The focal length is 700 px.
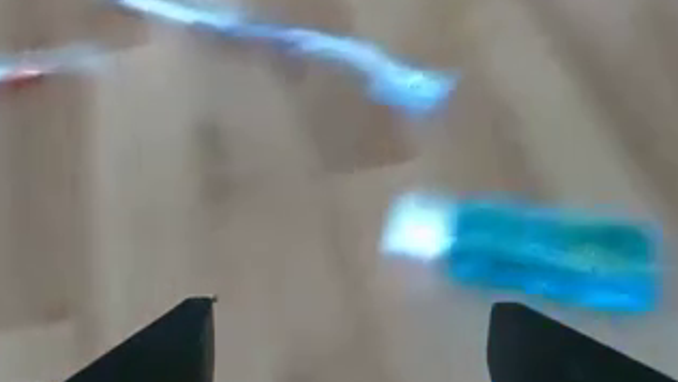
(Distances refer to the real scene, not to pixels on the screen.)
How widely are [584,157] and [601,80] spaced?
50mm

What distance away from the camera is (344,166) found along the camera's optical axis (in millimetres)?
292

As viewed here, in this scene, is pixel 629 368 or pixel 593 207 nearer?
pixel 629 368

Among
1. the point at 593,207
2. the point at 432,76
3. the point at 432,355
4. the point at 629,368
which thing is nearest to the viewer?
the point at 629,368

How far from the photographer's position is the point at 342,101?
316 millimetres

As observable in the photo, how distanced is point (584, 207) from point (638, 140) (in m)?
0.047

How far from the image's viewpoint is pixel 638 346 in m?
0.243

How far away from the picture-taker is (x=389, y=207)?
0.915 feet

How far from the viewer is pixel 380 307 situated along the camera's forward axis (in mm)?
250

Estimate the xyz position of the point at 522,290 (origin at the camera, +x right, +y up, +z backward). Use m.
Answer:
(0.066, -0.036, -0.255)

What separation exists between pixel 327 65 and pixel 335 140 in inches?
1.93

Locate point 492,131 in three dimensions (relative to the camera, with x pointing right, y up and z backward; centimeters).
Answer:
(6.5, 2.5, -30.6)

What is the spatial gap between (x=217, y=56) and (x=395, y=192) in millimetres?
115

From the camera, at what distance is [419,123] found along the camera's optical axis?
308mm

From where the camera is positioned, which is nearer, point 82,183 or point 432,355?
point 432,355

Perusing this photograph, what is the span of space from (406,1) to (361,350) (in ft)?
0.652

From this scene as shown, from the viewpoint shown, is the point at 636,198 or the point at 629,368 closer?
the point at 629,368

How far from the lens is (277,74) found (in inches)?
12.86

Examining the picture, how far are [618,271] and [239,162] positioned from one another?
15.1 centimetres

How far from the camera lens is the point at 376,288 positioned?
0.255 meters

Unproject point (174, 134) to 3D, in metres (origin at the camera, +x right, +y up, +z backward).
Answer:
(-0.072, 0.025, -0.301)

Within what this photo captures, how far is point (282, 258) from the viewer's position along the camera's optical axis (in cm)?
26.2

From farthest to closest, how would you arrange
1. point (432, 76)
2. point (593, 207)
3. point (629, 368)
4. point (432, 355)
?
point (432, 76) → point (593, 207) → point (432, 355) → point (629, 368)
